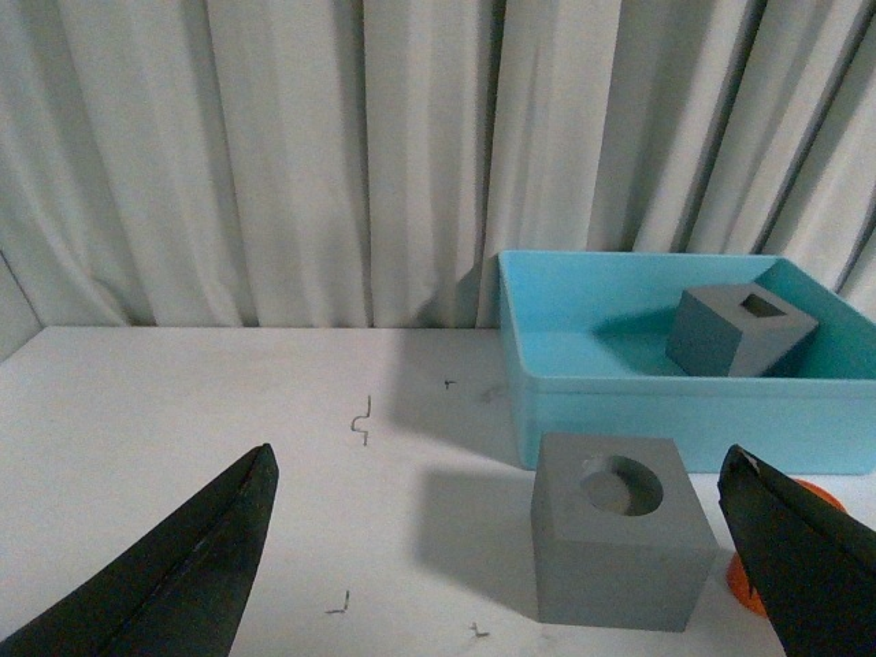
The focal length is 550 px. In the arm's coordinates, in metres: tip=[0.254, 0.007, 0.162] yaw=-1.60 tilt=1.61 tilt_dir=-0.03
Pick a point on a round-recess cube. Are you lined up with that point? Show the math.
Round-recess cube: at (620, 542)
Spot straight below the gripper: below the picture
Gap right in the picture ≈ 0.097 m
Gap up in the picture ≈ 0.131 m
Picture right, in the arm's axes = (cos(yaw), sin(yaw)) = (cos(-1.60), sin(-1.60)) = (-0.029, -1.000)
Picture up, in the arm's axes = (-sin(yaw), cos(yaw)) = (1.000, -0.029)
Move = gap right × picture right + gap up × picture up = 0.097 × (-0.029, -1.000) + 0.131 × (1.000, -0.029) = (0.128, -0.101) m
New position = tip + move = (0.254, 0.007) + (0.128, -0.101) = (0.382, -0.094) m
Distance to move = √(0.128² + (-0.101)²) = 0.163 m
Lined up (within 0.02 m)? 0.163 ≥ 0.02, so no
